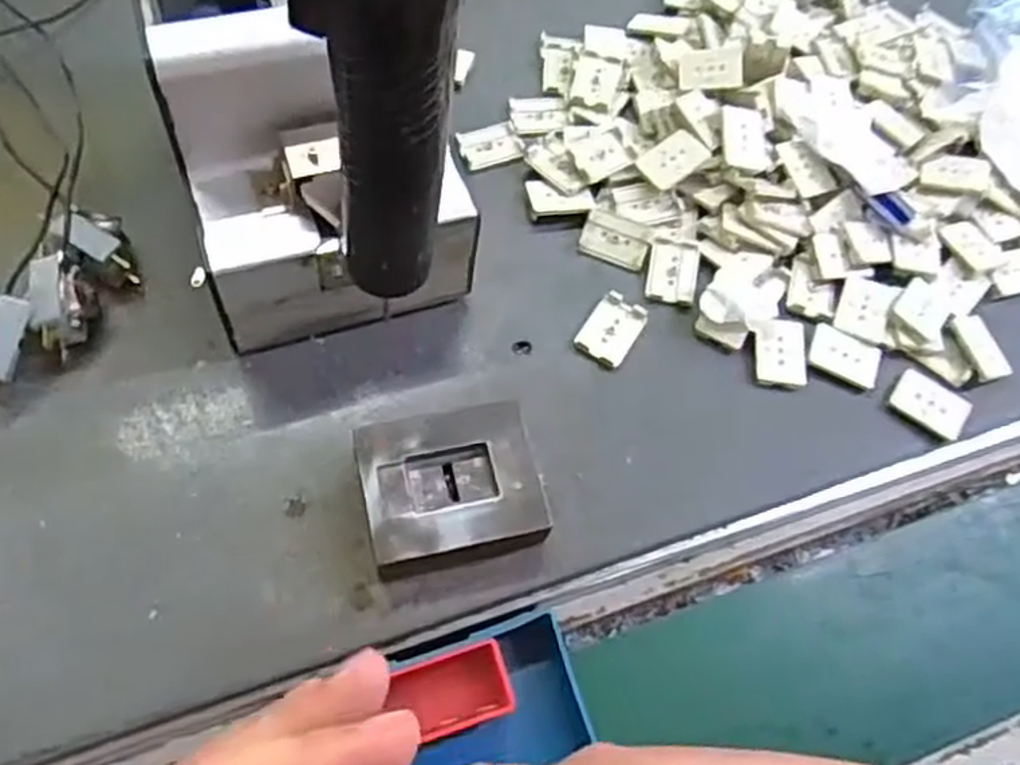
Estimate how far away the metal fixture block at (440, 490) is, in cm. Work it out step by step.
Edges: (363, 505), (536, 464)
Actual span ≈ 8.4 cm
Apparent span = √((536 - 363)² + (505 - 464)²) = 178 px
Focal length ≈ 860 px
Distance = focal length · actual span / apparent span = 860 · 8.4 / 178 = 40.6 cm
